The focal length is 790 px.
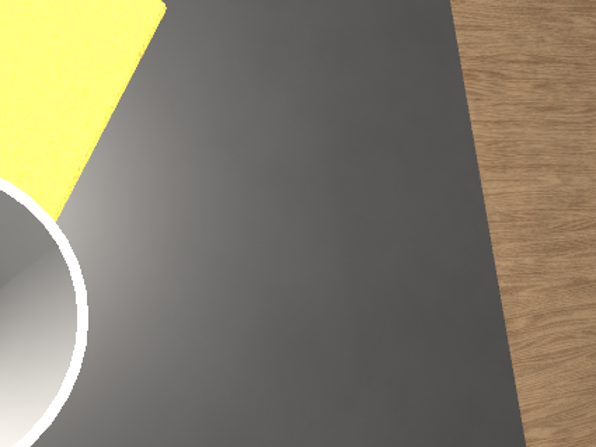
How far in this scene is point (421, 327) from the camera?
0.391 metres

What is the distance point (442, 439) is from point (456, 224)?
0.107 m

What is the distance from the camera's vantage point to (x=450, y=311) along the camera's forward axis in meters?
0.401

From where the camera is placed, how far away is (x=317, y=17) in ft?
1.278

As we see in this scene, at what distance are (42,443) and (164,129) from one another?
0.136 metres

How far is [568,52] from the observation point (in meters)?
1.826

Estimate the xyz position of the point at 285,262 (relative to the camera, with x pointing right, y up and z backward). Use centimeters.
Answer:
(-0.6, -1.8, -35.8)

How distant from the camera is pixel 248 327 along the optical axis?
34.4cm

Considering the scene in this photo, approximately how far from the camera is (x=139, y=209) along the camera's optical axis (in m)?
0.327

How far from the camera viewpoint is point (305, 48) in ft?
1.255

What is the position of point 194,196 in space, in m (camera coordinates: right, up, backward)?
(-0.045, 0.012, -0.340)

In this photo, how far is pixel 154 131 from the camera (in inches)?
13.23
